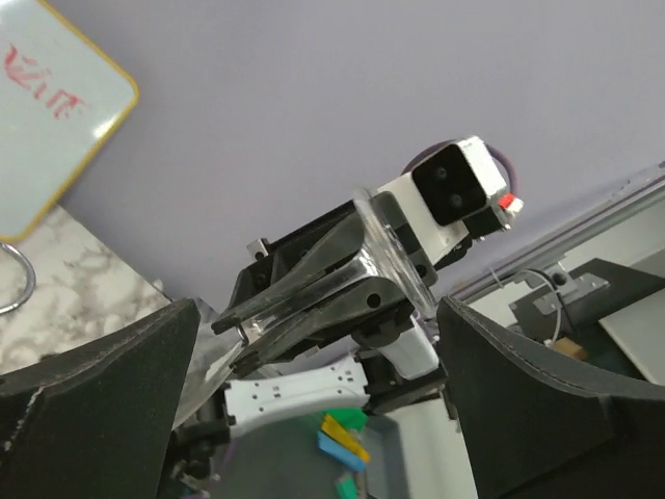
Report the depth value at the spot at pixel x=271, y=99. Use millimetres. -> 614
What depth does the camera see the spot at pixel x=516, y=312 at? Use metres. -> 0.819
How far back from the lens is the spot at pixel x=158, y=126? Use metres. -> 0.640
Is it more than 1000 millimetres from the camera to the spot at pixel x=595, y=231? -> No.
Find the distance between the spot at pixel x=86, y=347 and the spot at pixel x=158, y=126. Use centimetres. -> 62.8
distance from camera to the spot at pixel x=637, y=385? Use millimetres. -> 71
